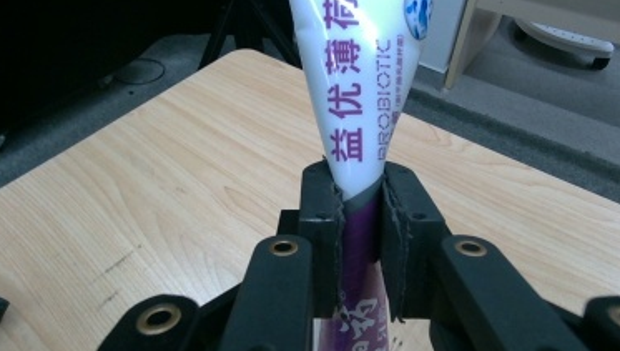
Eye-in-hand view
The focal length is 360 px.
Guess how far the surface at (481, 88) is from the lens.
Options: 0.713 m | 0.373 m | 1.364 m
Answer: 1.364 m
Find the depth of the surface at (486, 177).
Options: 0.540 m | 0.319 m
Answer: 0.319 m
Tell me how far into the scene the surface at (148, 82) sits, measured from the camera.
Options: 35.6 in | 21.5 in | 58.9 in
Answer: 58.9 in
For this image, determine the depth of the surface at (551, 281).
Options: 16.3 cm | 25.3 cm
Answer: 25.3 cm
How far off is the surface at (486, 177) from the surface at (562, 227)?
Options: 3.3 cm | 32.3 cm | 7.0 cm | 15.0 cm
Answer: 7.0 cm
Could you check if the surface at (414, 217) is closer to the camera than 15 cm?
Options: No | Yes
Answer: Yes
